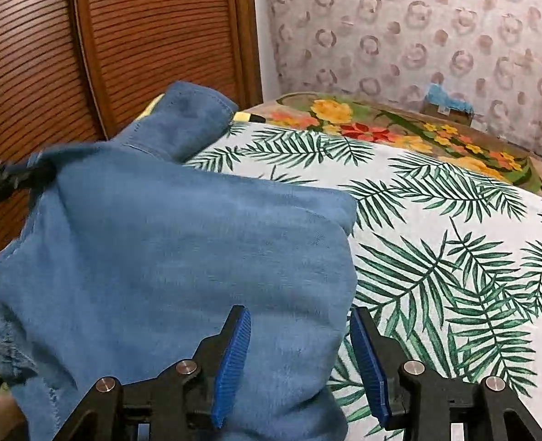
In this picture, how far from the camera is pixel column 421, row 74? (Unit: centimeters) 153.7 centimeters.
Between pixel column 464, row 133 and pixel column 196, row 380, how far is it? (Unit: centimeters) 146.0 centimeters.
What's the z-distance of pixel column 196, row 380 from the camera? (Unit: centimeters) 7.3 centimeters.
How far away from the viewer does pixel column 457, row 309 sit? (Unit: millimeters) 190 millimeters.
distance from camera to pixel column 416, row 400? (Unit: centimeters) 5.9 centimeters.
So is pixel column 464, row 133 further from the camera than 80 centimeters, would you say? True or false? True.
